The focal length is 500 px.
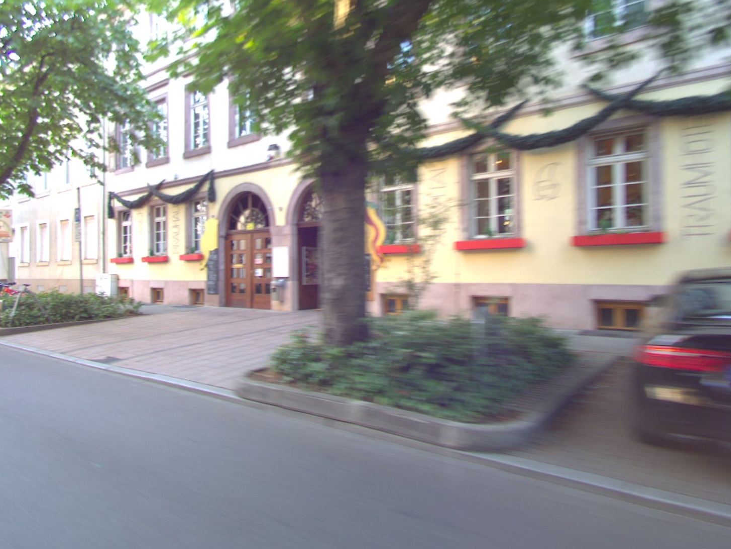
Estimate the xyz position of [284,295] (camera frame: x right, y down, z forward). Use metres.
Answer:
(-2.37, 0.58, 14.41)

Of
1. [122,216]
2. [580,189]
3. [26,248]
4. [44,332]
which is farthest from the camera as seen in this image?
[26,248]

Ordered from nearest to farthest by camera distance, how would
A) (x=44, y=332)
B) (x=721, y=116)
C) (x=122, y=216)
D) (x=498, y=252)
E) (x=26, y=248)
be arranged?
(x=721, y=116) → (x=498, y=252) → (x=44, y=332) → (x=122, y=216) → (x=26, y=248)

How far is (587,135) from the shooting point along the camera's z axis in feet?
32.6

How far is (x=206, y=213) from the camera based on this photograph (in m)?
16.7

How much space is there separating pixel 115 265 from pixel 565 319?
17.4 meters

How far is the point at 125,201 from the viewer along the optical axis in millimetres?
19534

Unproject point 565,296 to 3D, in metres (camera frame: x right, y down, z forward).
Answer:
(3.85, 0.41, 10.12)

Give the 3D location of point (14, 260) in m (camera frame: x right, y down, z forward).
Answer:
(-19.38, -0.73, 26.29)

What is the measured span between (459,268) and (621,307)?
10.4 ft

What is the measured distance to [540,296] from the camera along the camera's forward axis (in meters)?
10.4

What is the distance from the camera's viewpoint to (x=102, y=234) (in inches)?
812

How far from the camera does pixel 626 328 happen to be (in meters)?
9.75

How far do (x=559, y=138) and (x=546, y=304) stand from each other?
3.14 m

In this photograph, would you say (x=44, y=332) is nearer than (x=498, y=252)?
No

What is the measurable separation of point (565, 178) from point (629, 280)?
2.17 metres

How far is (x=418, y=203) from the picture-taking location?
468 inches

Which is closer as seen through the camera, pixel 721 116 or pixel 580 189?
pixel 721 116

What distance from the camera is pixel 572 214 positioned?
1007 centimetres

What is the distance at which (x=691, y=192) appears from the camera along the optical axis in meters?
8.98

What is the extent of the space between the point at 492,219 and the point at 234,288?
31.3 feet

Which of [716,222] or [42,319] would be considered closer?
[716,222]

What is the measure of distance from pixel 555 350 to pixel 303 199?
9.44 meters
